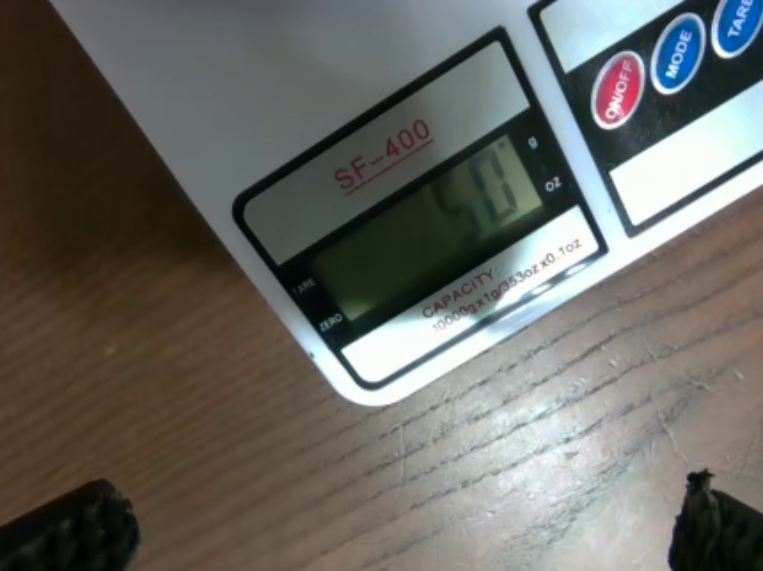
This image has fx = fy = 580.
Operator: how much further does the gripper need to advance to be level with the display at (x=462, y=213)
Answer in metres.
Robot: 0.056 metres
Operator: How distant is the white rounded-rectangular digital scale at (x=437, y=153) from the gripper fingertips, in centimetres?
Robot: 7.6 centimetres
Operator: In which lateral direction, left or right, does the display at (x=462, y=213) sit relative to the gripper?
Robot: Right
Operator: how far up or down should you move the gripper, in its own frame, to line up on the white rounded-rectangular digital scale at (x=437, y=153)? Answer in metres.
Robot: Up by 0.050 metres
